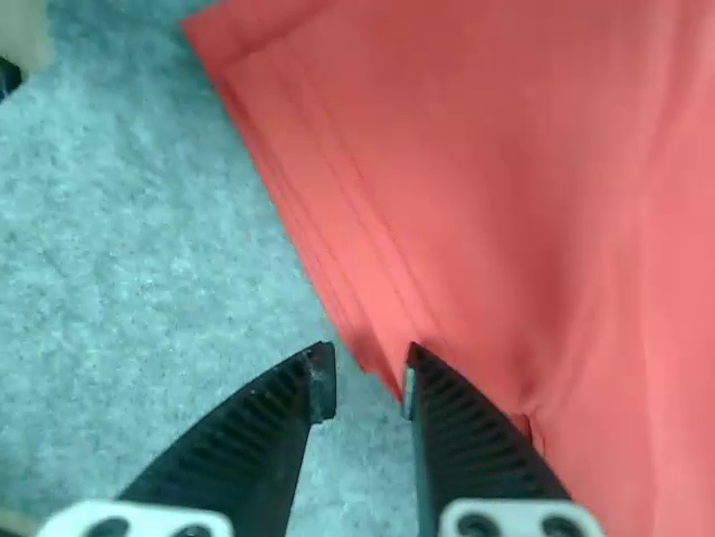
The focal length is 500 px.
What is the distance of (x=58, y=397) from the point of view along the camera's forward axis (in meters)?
0.158

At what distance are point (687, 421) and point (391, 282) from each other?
112 mm

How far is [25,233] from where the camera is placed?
136mm

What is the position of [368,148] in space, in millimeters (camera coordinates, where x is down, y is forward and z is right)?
(-32, 132, 0)

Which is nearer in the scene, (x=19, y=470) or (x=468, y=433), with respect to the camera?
(x=468, y=433)

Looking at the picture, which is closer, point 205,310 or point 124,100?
point 124,100

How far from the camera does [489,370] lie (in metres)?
0.157

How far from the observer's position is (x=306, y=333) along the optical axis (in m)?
0.156

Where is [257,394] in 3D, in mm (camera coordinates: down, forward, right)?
(26, 106, -24)

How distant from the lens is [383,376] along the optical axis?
159 mm

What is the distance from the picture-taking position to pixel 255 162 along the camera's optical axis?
13.5 centimetres

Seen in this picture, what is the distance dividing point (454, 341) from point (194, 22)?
0.363ft

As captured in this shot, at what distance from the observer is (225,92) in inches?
5.08

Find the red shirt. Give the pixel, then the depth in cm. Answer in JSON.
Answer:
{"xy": [535, 169], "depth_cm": 13.6}

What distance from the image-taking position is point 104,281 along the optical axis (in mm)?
145

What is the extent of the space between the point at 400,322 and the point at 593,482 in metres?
0.091

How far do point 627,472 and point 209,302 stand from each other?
149 millimetres
